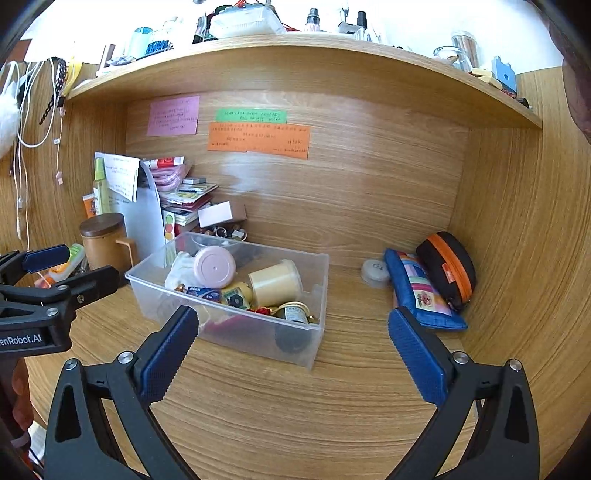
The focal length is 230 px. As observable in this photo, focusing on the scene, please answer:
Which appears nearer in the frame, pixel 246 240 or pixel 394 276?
pixel 394 276

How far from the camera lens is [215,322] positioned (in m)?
0.237

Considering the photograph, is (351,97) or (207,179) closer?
(351,97)

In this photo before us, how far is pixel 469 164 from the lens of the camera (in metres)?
0.318

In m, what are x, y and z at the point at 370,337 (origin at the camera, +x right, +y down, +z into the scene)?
(0.115, 0.133, 0.298)

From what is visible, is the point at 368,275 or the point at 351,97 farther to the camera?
the point at 368,275

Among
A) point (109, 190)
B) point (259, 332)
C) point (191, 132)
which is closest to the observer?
point (259, 332)

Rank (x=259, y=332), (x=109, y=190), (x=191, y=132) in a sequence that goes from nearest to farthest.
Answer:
(x=259, y=332) < (x=109, y=190) < (x=191, y=132)

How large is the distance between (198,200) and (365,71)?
365mm

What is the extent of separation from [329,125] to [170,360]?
1.362 feet

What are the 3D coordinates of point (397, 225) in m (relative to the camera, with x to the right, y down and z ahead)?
(0.213, -0.040, 0.425)

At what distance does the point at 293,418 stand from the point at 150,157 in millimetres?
574

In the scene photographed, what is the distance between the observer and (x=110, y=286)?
0.366 ft

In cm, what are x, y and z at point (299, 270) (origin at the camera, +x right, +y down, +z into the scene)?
(1.3, 4.0, 36.6)

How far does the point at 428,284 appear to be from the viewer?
318 millimetres

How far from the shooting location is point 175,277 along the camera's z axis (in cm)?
30.4

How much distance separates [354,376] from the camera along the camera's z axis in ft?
0.777

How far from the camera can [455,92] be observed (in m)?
0.206

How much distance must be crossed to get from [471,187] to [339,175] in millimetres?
262

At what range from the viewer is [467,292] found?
0.267m

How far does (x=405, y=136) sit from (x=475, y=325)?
1.155ft

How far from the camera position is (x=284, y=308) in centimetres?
27.7

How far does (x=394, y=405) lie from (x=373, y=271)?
0.268 meters
